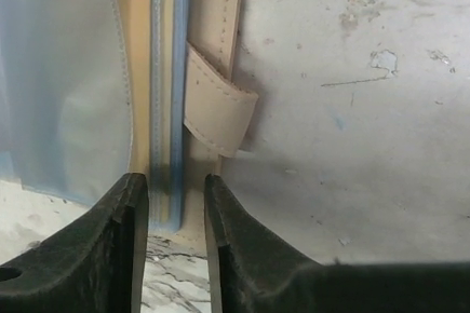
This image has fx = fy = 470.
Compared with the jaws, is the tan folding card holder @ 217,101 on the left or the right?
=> Right
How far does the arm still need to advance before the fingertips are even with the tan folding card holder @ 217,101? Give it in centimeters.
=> 1.1 cm
